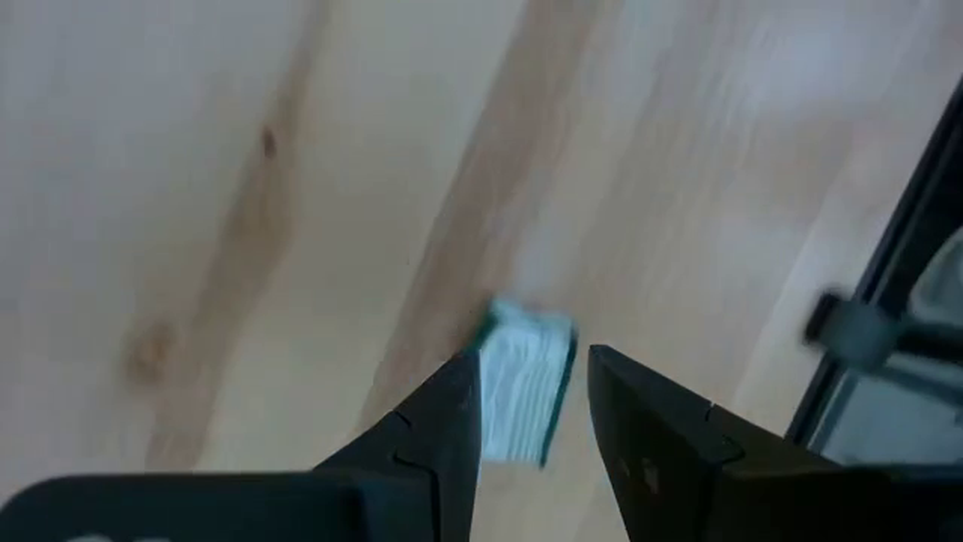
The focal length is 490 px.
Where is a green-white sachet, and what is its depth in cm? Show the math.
Location: (527, 381)
Opposite edges: (495, 461), (534, 310)
Size in the image = sqrt((534 - 495)**2 + (461 - 310)**2) = 156 px
Actual size ~ 5.4 cm
Distance from the camera = focal length * actual size / size in the image = 490 * 5.4 / 156 = 17.0 cm
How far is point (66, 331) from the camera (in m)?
0.113
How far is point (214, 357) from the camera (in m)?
0.127
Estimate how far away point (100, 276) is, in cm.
11.3
